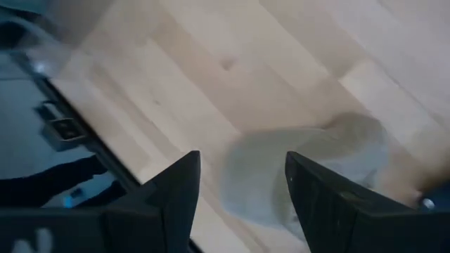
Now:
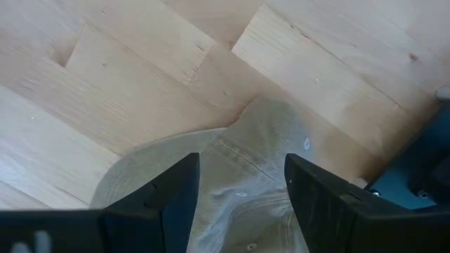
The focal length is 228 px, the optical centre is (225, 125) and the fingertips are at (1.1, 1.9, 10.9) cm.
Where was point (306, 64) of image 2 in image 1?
[391, 99]
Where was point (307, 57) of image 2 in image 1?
[393, 94]
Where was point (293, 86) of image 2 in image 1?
[378, 112]
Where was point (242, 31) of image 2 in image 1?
[348, 70]
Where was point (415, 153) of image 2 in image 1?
out of view
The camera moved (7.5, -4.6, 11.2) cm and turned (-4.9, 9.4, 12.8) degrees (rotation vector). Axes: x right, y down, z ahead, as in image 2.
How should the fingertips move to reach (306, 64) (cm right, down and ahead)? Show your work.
Same point in image 1: (391, 99)
Lens distortion: small
Without the rotation = (391, 99) rotated by (4.9, -9.4, -12.8) degrees = (331, 53)
Shift in x = 331 - 306 = 25 px
Pixels from centre = 331 - 225 = 106 px
Depth = (focal length * move right - pixels from centre * move ahead) / shift = (228 * 7.5 - 106 * 11.2) / 25 = (1710 - 1187.2) / 25 = 522.8 / 25 = 20.9 cm
Right of the camera = (x - centre x) * depth / focal length = (306 - 225) * 20.9 / 228 = 7.4 cm
Down from the camera = (y - centre y) * depth / focal length = (64 - 125) * 20.9 / 228 = -5.6 cm
From the fingertips = (right, down, depth) - fingertips = (7.4, -5.6, 20.9) - (1.1, 1.9, 10.9) = (6.3, -7.5, 10.0) cm
If I closed now, would that point be between the fingertips? no
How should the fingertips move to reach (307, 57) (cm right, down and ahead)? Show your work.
Same point in image 1: (393, 94)
Lens distortion: small, but there's too little parallax to triangulate reliably
Depth by eye ≈ 19.7 cm
Right of the camera = (x - centre x) * depth / focal length = (307 - 225) * 19.7 / 228 = 7.1 cm
Down from the camera = (y - centre y) * depth / focal length = (57 - 125) * 19.7 / 228 = -5.9 cm
From the fingertips = (right, down, depth) - fingertips = (7.1, -5.9, 19.7) - (1.1, 1.9, 10.9) = (6.0, -7.8, 8.8) cm
If I closed now, would that point be between the fingertips? no
